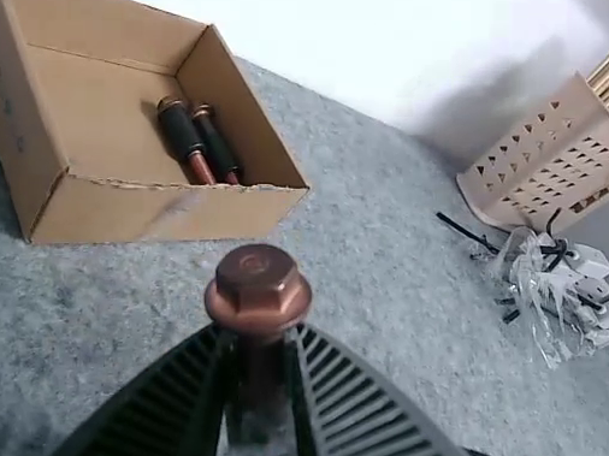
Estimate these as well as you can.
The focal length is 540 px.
How far from the bolt at pixel (258, 291) is the surface at (83, 267)? Measure in centimetres. Answer: 17 cm.
Depth comparison between the surface at (450, 161) and the perforated holder at pixel (567, 155): which is farther? Answer: The surface at (450, 161).
what is the distance from camera to the surface at (83, 267) minus the distance to the bolt at pixel (258, 291)
Measure in centimetres. Answer: 14 cm.
please estimate depth for the surface at (581, 283)
Measure in centimetres. Answer: 61 cm.
